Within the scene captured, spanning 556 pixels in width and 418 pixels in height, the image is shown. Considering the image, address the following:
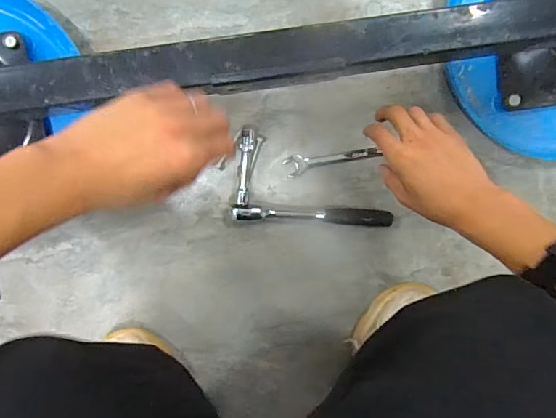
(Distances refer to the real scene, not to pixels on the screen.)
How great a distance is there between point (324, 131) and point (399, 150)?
0.460ft

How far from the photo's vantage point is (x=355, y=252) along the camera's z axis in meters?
0.534

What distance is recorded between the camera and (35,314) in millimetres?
527

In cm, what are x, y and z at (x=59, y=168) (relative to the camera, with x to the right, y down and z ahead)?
(-13.4, -2.5, 26.1)

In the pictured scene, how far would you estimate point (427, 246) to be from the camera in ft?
1.762

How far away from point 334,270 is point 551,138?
31.5 centimetres

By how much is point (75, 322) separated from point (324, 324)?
31.2 cm

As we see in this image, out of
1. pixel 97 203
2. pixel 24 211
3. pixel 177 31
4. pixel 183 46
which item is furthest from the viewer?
pixel 177 31

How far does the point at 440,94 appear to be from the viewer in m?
0.502

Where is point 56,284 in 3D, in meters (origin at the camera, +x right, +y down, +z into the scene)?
(-0.271, 0.093, 0.523)

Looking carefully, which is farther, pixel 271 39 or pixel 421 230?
pixel 421 230

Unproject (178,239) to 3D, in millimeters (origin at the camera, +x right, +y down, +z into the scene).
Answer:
(-124, 38, 529)

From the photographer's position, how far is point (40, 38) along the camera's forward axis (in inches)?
18.77

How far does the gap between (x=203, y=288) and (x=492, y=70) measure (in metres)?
0.440

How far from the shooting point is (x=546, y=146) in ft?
1.675

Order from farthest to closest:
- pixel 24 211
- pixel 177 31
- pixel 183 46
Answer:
1. pixel 177 31
2. pixel 183 46
3. pixel 24 211

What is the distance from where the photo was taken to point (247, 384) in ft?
1.822

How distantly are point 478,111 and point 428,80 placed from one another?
72 millimetres

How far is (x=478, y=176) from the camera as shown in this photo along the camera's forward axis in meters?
0.365

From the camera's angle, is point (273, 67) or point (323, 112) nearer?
point (273, 67)

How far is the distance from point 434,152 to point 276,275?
0.253 meters

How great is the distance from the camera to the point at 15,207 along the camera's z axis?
0.240 m

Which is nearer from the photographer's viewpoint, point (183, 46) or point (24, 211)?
point (24, 211)
